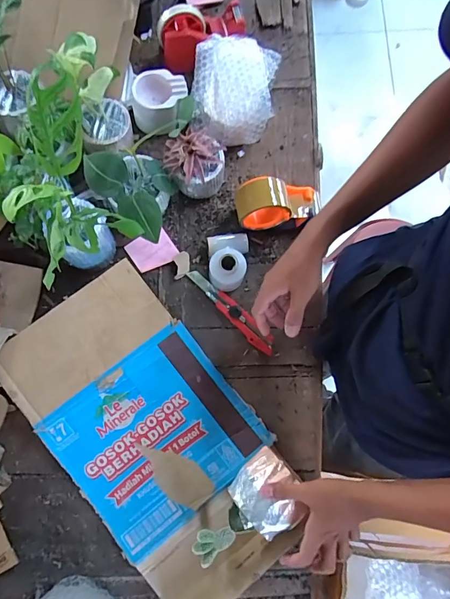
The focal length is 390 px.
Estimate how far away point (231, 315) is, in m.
0.659
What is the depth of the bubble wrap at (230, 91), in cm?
71.2
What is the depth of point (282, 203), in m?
0.638
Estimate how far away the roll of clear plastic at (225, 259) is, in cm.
66.0
